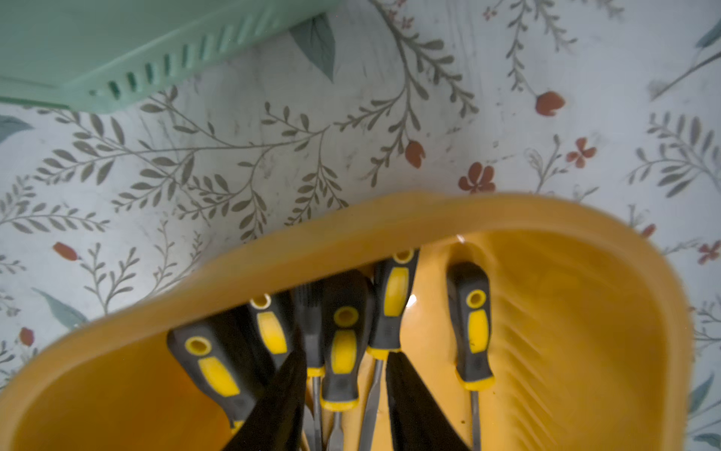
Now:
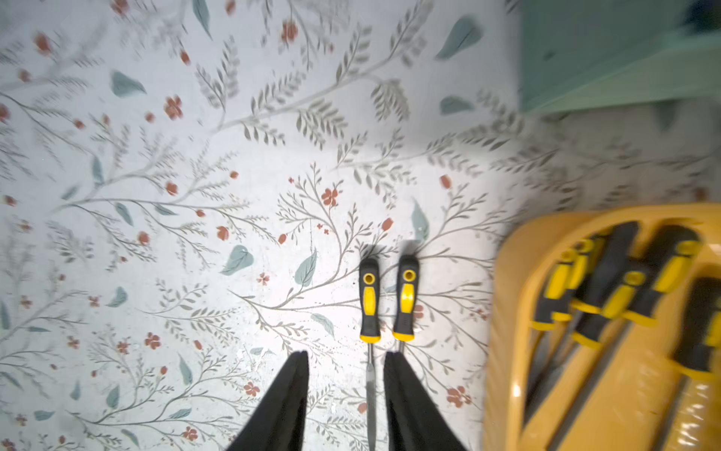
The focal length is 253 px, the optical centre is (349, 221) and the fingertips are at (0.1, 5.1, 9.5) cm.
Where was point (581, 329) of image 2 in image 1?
[327, 396]
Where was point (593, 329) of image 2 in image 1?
[338, 391]
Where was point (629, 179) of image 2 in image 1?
[315, 163]
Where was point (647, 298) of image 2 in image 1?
[382, 327]
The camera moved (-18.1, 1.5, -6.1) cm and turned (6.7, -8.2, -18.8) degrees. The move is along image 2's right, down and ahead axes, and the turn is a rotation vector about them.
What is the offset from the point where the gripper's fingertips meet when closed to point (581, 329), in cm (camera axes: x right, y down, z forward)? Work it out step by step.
Same point in image 1: (327, 396)
Lens distortion: small
Without the rotation = (327, 396) rotated by (-6.7, 8.2, 18.8) degrees = (298, 427)
Shift in x = 298 - 581 = -283 px
Pixels from centre = 298 - 349 = -51 px
Depth = (focal length × move right - pixels from centre × move ahead) / shift = (253 × (-18.1) - (-51) × (-6.1)) / (-283) = (-4579.3 - 311.1) / (-283) = -4890.4 / (-283) = 17.3 cm
Right of the camera ≈ 16.0 cm
Down from the camera ≈ 6.9 cm
From the fingertips = (right, down, depth) - fingertips = (16.0, 6.9, 17.3) - (0.1, 5.1, 9.5) = (15.9, 1.8, 7.8) cm
Is that point where the fingertips would close? no
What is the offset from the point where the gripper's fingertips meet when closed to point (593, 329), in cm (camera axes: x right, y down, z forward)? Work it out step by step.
Same point in image 1: (338, 391)
Lens distortion: small
Without the rotation = (338, 391) rotated by (-6.7, 8.2, 18.8) degrees = (311, 427)
Shift in x = 311 - 593 = -282 px
Pixels from centre = 311 - 349 = -38 px
Depth = (focal length × move right - pixels from centre × move ahead) / shift = (253 × (-18.1) - (-38) × (-6.1)) / (-282) = (-4579.3 - 231.8) / (-282) = -4811.1 / (-282) = 17.1 cm
Right of the camera ≈ 16.6 cm
Down from the camera ≈ 6.9 cm
From the fingertips = (right, down, depth) - fingertips = (16.6, 6.9, 17.1) - (0.1, 5.1, 9.5) = (16.5, 1.8, 7.6) cm
Is that point where the fingertips would close? no
